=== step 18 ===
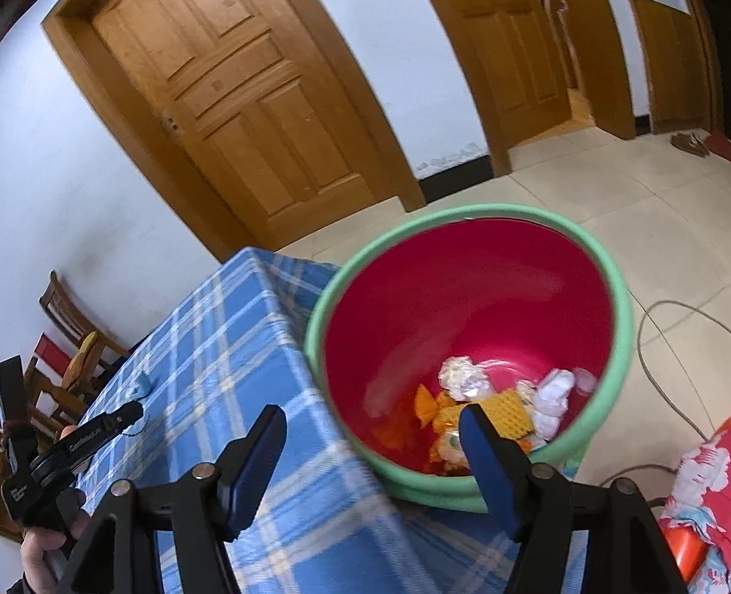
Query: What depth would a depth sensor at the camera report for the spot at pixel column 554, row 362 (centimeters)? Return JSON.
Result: {"result_cm": 33.4}
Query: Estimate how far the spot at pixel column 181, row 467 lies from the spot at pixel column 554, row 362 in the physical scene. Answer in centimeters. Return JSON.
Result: {"result_cm": 41.9}
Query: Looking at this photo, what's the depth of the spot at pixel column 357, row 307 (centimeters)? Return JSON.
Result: {"result_cm": 29.4}
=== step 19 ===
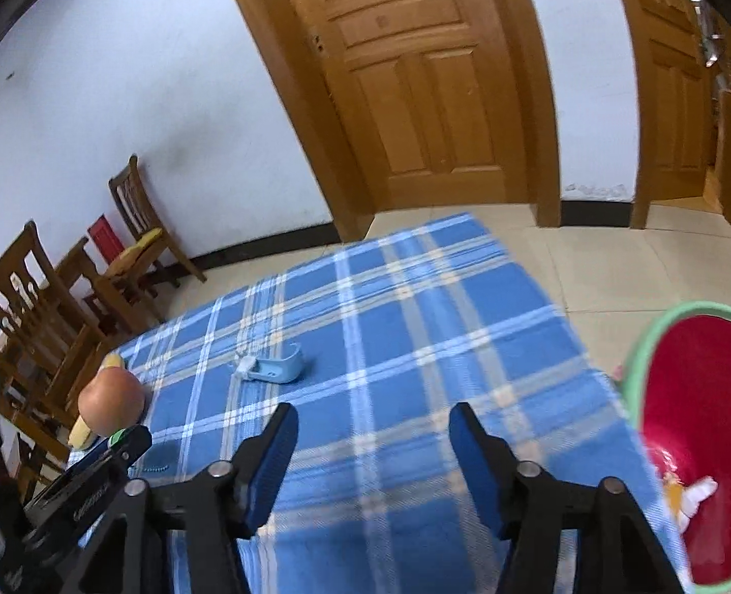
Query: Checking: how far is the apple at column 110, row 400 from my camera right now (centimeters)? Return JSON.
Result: {"result_cm": 20.2}
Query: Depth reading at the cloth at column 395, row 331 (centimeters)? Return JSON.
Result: {"result_cm": 22.0}
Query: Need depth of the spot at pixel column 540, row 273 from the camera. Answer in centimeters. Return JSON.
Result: {"result_cm": 95.7}
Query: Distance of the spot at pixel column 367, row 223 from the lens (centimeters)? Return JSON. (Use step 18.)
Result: {"result_cm": 143.7}
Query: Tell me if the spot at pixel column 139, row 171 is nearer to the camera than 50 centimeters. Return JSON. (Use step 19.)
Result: {"result": false}
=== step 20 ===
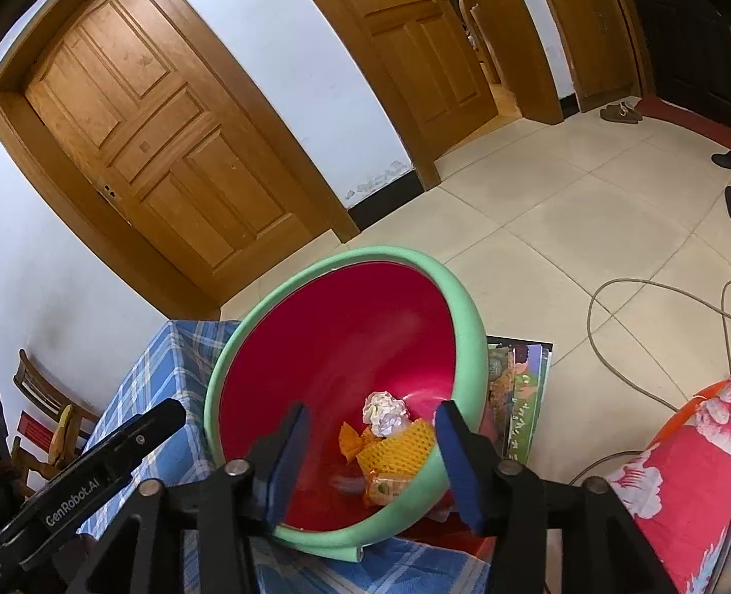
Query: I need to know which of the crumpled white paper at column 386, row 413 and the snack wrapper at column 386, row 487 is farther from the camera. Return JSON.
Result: {"result": "crumpled white paper"}
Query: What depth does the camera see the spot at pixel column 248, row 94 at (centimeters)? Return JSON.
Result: {"result_cm": 90.5}
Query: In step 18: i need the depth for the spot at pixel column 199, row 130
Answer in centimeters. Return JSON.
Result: {"result_cm": 117.6}
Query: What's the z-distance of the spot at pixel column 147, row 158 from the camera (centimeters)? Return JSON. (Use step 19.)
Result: {"result_cm": 129.8}
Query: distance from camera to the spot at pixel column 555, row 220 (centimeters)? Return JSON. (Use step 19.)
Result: {"result_cm": 107.8}
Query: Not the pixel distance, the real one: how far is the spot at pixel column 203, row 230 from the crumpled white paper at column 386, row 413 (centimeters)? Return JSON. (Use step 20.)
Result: {"result_cm": 137.2}
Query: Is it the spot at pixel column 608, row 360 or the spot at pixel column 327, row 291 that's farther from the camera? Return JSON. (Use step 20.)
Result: {"result": "spot at pixel column 608, row 360"}
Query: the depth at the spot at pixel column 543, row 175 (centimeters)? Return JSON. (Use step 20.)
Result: {"result_cm": 106.2}
